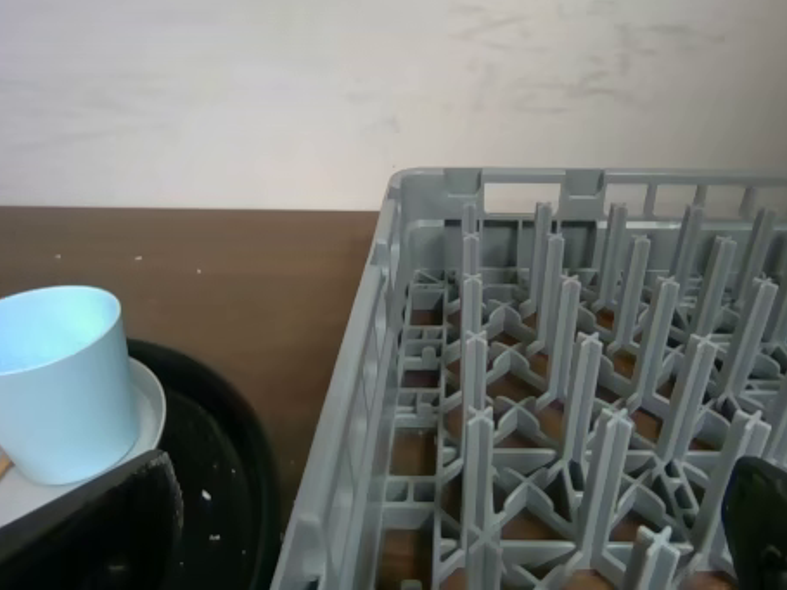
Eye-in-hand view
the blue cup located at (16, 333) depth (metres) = 0.293
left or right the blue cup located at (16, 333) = left
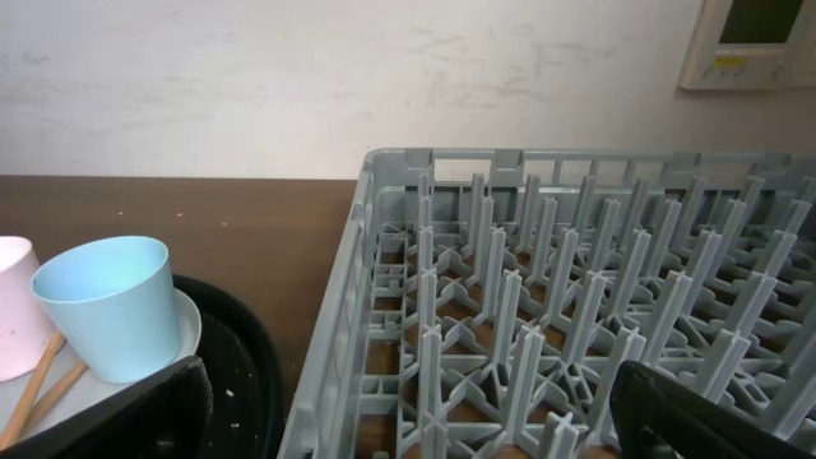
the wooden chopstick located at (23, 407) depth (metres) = 0.246
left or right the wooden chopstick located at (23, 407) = left
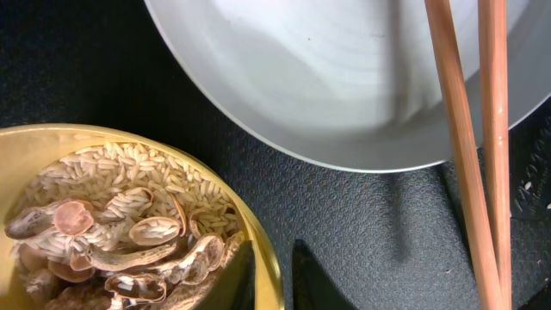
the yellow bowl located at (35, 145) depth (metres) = 0.100
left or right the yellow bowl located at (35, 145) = left
